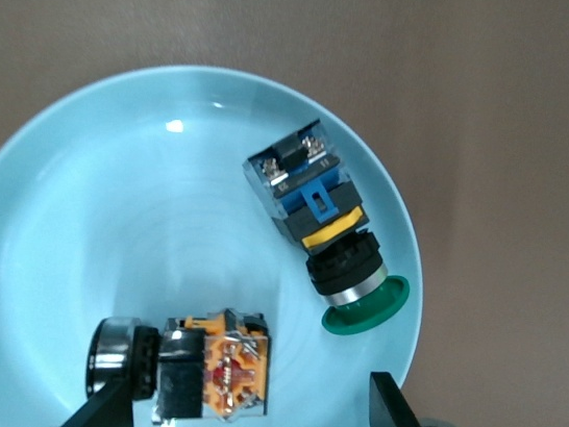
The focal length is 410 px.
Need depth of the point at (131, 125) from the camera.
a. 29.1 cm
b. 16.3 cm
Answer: b.
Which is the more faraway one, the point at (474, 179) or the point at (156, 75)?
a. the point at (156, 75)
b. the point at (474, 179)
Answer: b.
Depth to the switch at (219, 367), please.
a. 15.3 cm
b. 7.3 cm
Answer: a.
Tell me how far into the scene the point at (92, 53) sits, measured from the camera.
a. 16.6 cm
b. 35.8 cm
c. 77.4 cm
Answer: a.
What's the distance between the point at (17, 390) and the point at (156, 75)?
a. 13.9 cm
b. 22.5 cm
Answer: a.
